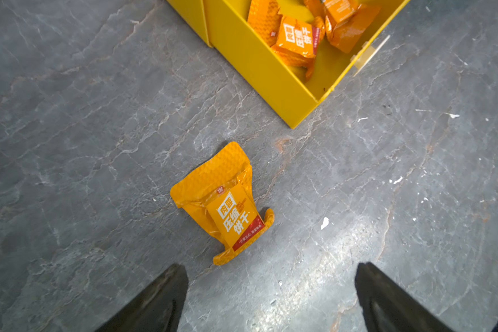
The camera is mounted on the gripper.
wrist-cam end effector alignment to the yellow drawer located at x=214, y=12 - 0.04 m left; 0.12 m up
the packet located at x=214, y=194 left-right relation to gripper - left
